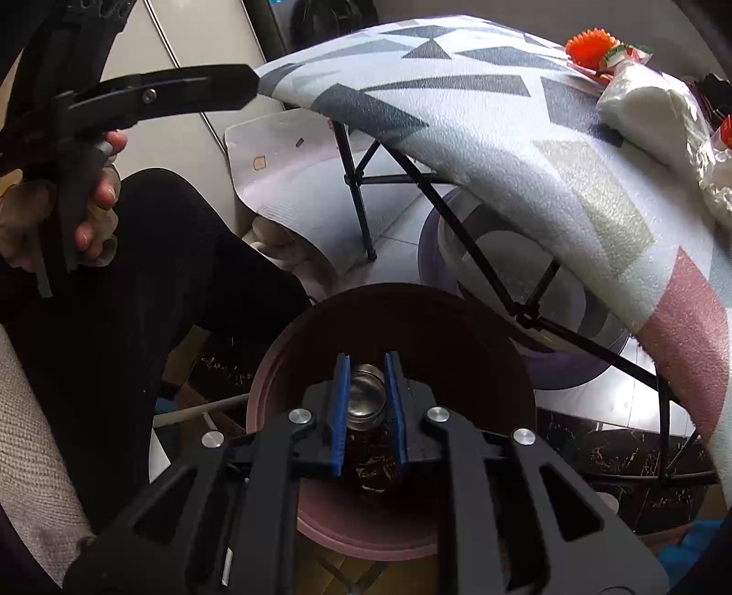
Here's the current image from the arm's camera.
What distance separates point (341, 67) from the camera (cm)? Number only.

22.4

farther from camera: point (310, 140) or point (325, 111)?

point (310, 140)

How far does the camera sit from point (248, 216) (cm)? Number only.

76.2

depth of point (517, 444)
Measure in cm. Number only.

6.3

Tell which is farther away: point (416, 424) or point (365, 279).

point (365, 279)

